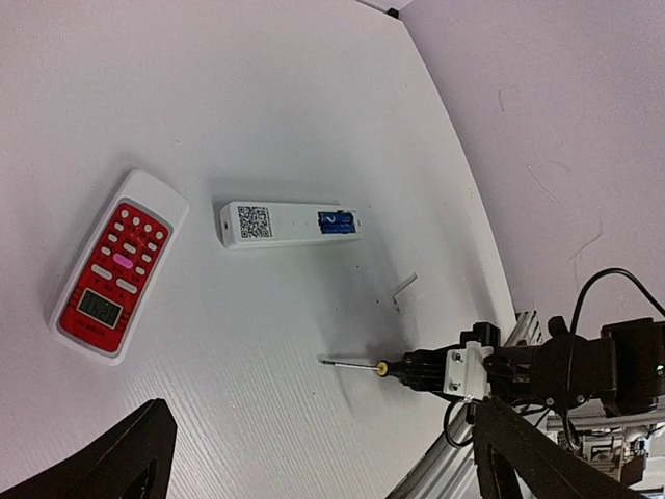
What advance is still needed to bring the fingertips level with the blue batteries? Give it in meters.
around 0.256m
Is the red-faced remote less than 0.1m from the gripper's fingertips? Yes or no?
no
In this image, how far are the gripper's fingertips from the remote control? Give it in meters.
around 0.222m
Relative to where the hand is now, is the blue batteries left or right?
right
